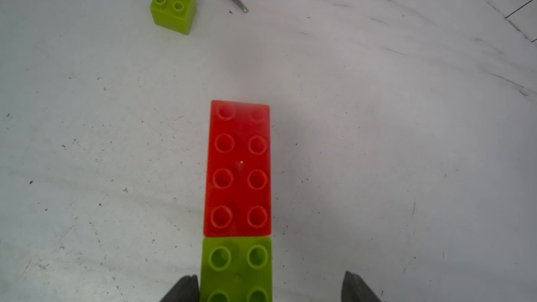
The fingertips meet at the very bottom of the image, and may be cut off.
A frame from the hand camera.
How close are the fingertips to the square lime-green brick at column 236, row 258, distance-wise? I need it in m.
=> 0.018
